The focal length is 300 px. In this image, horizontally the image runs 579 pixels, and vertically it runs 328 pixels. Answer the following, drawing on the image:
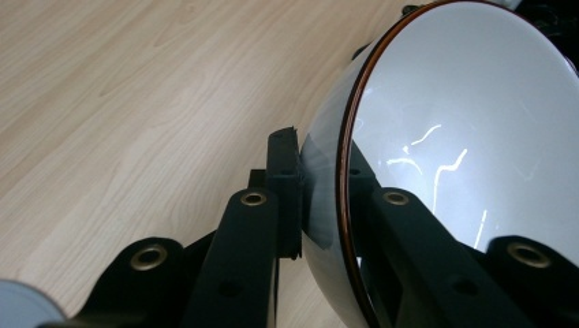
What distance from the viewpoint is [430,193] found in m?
0.164

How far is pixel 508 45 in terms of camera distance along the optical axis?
130mm

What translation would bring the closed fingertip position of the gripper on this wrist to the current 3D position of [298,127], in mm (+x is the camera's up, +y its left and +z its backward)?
(33, -4, -196)

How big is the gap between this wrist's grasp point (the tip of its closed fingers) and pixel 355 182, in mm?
28

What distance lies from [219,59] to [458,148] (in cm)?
24.7

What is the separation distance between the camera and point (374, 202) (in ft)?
0.254

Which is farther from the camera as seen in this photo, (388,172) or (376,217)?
(388,172)

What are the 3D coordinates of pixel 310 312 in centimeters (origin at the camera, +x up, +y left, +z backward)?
(-12.9, -1.8, -25.8)

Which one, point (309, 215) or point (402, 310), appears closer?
point (402, 310)

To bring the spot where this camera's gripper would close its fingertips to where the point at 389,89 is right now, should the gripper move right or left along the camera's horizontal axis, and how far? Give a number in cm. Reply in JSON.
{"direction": "right", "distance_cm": 4.4}

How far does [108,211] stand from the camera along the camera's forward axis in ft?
0.858

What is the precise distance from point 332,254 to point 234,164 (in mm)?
215

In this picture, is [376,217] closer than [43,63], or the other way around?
[376,217]

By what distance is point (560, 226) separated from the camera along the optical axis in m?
0.146

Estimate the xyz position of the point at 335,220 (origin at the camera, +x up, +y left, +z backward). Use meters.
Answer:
(-0.015, -0.012, -0.079)

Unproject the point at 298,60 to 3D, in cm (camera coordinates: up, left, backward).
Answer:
(11.3, -1.0, -32.5)

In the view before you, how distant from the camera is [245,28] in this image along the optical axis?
0.328m

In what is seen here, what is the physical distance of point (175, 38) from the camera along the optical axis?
0.315 meters

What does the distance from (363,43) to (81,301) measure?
0.373m

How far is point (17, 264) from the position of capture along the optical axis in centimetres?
24.3

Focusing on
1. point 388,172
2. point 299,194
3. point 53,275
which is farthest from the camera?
point 53,275

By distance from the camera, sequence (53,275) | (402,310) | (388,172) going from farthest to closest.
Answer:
(53,275), (388,172), (402,310)

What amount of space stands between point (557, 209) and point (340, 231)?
140 millimetres

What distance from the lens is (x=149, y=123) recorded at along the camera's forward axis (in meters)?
0.287

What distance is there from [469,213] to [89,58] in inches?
14.09

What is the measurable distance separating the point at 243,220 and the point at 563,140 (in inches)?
6.50

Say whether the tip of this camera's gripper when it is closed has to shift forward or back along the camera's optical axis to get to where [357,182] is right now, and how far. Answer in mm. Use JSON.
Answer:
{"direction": "back", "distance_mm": 22}
